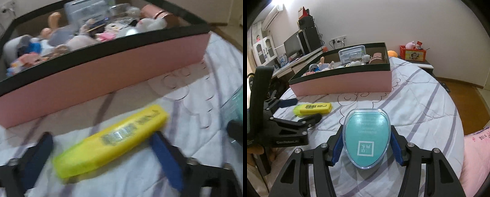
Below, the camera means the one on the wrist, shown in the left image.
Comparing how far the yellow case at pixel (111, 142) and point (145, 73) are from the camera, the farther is point (145, 73).
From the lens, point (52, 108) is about thirteen centimetres away.
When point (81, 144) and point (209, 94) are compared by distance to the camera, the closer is point (81, 144).
